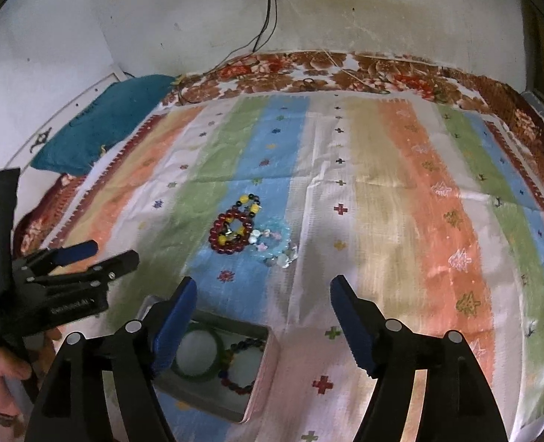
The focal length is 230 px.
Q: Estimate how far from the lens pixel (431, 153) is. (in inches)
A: 15 inches.
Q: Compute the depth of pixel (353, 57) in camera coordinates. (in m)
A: 0.65 meters.
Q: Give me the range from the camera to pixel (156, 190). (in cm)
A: 43 centimeters.
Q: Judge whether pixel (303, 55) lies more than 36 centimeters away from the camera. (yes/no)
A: Yes.
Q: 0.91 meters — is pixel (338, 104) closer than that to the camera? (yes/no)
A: Yes.
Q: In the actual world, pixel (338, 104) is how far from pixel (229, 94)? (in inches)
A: 15 inches.
